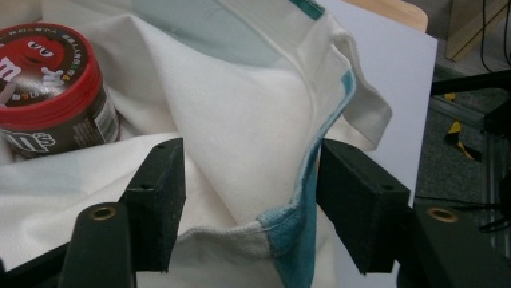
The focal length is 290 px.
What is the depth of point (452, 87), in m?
1.052
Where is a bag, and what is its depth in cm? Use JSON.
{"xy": [226, 56], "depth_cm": 19.4}
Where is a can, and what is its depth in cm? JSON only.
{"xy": [30, 78], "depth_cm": 14.2}
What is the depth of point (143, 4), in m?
0.192
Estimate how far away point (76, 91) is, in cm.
14.7
